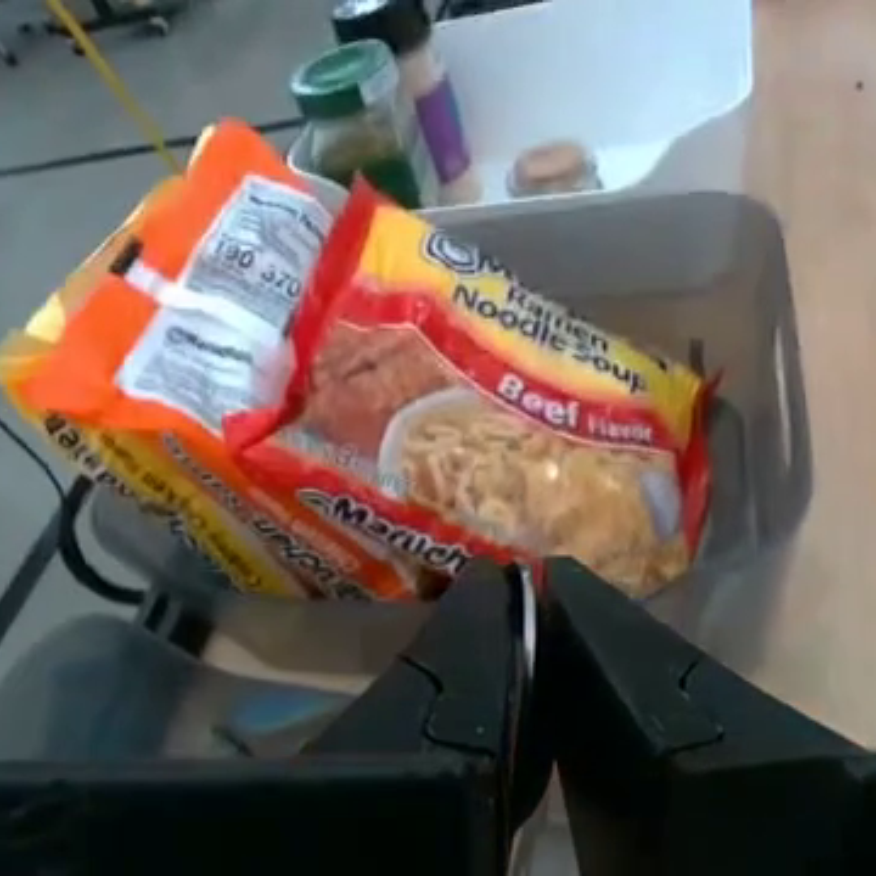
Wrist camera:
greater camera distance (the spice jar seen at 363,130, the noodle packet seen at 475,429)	The spice jar.
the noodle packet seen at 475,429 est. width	13cm.
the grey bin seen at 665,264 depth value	26cm.
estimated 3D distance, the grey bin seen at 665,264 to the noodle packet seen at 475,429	9cm.
